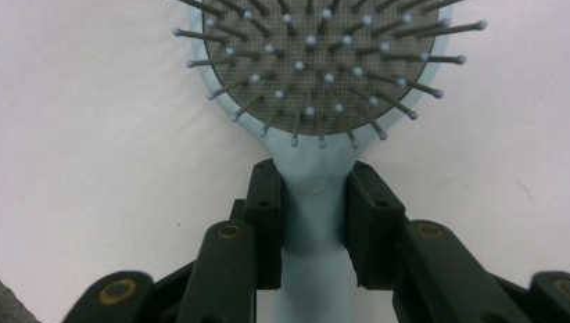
(1) Which has the larger distance to the camera, the surface at x=375, y=90 or the surface at x=540, y=132?
Solution: The surface at x=540, y=132
(2) distance camera the hairbrush at x=311, y=197
Solution: 8.5 cm
(3) how far is it the hairbrush at x=311, y=197 to the surface at x=187, y=229
Solution: 5.6 cm
(4) Is the surface at x=262, y=201 further back in the scene than the surface at x=107, y=86?
Solution: No
(5) Taking the surface at x=327, y=248 as the closer one, how much farther is the surface at x=187, y=229?
Solution: 2.6 cm
(6) Tell me how far it is between the surface at x=494, y=200 and the surface at x=540, y=132.
Solution: 2.8 cm
(7) Say the depth of the surface at x=494, y=200.
Solution: 10.9 cm
